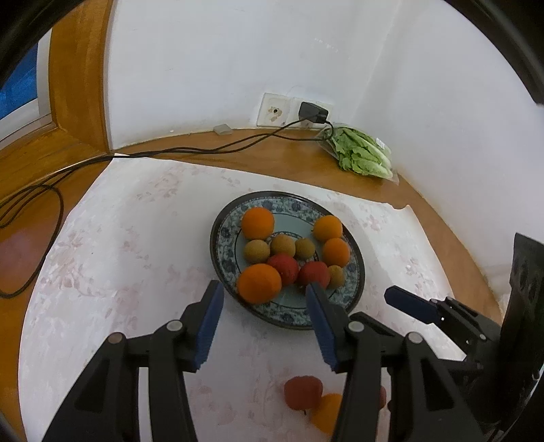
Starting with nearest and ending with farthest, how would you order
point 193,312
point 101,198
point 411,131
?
point 193,312, point 101,198, point 411,131

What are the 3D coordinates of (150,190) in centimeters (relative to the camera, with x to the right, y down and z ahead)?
(-15.0, -5.6, 24.3)

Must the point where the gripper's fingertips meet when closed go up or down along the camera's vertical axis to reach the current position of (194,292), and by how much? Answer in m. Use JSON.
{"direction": "down", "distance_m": 0.019}

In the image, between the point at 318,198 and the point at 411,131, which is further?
the point at 411,131

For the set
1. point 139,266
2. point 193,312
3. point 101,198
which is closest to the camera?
point 193,312

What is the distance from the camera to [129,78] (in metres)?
0.214

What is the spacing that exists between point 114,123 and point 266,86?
328 millimetres

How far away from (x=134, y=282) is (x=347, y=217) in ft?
0.991

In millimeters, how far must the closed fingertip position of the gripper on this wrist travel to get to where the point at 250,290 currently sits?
30

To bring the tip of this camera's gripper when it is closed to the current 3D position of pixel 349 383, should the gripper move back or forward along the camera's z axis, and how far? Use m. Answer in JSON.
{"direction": "back", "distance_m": 0.080}

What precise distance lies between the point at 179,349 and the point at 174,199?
0.211 meters

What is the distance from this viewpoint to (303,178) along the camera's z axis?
362 mm

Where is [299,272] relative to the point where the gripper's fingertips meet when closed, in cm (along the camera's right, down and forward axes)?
(3.3, 0.2, 6.1)

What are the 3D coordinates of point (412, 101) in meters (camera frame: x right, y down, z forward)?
(0.473, -0.416, 0.433)

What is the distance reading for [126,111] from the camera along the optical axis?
25.7 cm

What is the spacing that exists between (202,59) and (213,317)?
40.0cm

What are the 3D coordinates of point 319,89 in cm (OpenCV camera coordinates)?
(15.3, -39.3, 46.2)

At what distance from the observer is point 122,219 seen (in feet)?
0.658

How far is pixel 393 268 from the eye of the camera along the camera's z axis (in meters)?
0.263

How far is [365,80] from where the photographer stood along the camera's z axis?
50.6 centimetres

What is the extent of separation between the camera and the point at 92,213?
0.631 feet

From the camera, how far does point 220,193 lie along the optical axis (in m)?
0.275

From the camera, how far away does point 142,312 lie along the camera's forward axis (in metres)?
0.148

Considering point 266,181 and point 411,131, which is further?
point 411,131

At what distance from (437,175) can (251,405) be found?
72.0cm

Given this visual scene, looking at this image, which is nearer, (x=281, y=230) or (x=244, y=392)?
(x=244, y=392)

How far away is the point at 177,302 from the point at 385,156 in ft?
1.765
